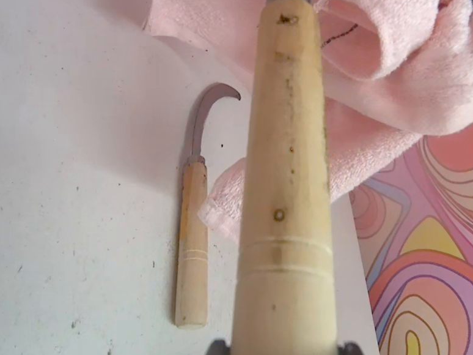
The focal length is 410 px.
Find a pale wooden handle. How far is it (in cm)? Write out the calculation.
Position in the image: (194, 262)
Endpoints: (190, 327), (192, 163)
Apparent span = √((192 − 190)² + (327 − 163)²) = 164 px
Actual span ≈ 12.6 cm
Distance from the camera = focal length × actual span / apparent span = 410 × 12.6 / 164 = 31.5 cm
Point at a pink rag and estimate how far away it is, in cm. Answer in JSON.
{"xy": [409, 51], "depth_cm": 21.2}
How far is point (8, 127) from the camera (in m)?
0.238
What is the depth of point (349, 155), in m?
0.265
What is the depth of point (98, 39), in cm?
32.6
